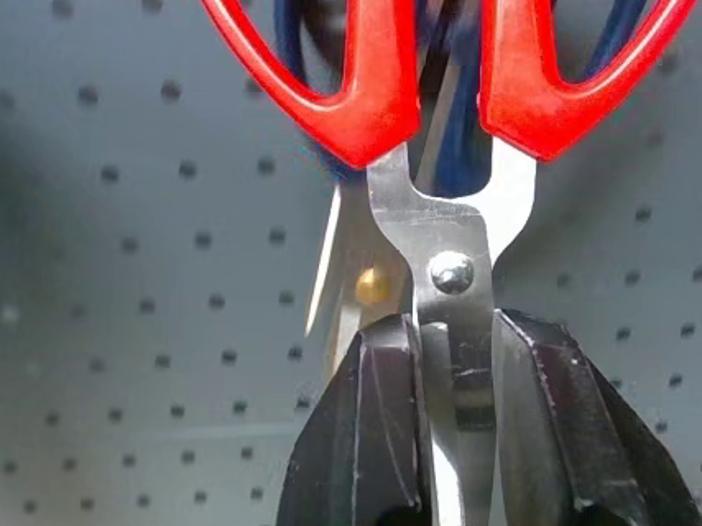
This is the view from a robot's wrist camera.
camera to the spot at pixel (18, 337) longer than camera to the spot at pixel (591, 175)?
a. No b. Yes
b. Yes
Okay, the spot at pixel (377, 201) versus the spot at pixel (569, 25): which one's closer to the camera?
a. the spot at pixel (569, 25) b. the spot at pixel (377, 201)
b. the spot at pixel (377, 201)
Are the camera and the spot at pixel (71, 53) separated by more than 9.8 centimetres?
a. No b. Yes
b. Yes
